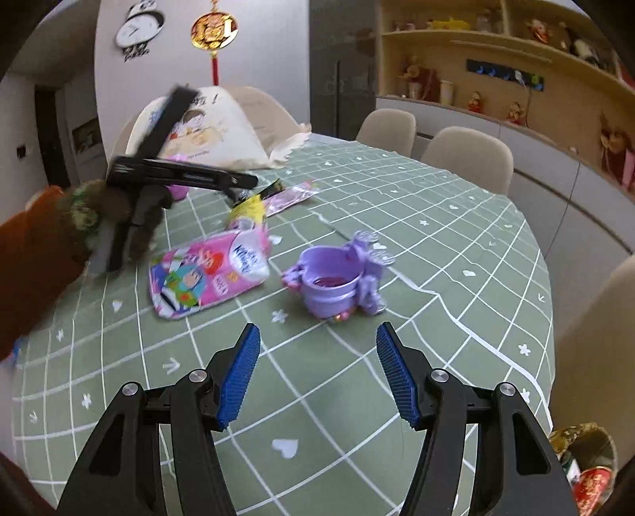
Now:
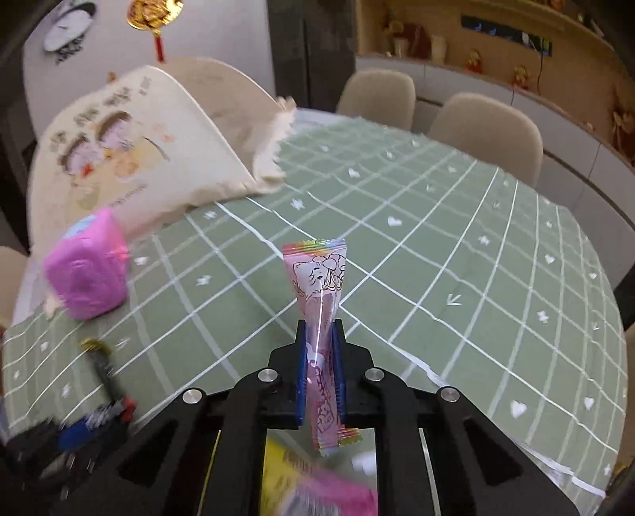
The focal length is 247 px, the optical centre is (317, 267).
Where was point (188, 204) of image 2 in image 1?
[230, 167]
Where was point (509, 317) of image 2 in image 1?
[391, 216]
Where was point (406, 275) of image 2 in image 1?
[331, 195]
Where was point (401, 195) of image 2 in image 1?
[351, 173]
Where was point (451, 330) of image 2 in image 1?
[344, 211]
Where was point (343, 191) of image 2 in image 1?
[317, 169]
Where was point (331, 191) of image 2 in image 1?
[310, 169]
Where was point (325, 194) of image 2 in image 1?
[306, 170]
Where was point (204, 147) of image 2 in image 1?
[244, 138]
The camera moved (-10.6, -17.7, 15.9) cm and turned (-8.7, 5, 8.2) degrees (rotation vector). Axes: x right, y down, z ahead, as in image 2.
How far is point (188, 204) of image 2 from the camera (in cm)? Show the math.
Same point in image 1: (230, 167)
Lens distortion: too large to triangulate
Depth by eye ≈ 27.0 cm
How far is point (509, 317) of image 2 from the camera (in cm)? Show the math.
Same point in image 1: (391, 216)
Lens distortion: too large to triangulate
Depth by eye ≈ 16.2 cm
